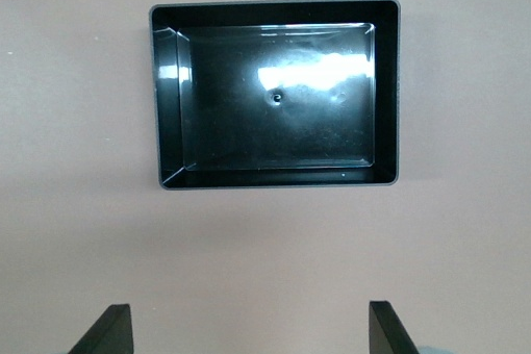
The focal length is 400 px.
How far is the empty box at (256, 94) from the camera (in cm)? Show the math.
Actual size ≈ 33.4 cm
Opposite edges: (155, 97), (396, 91)
Size in pixels = √((396 − 155)² + (97 − 91)²) = 241 px
Distance = focal length × actual size / size in pixels = 400 × 33.4 / 241 = 55.4 cm
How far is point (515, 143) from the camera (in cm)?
62.2
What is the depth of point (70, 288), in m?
0.674
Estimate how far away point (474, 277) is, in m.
0.653
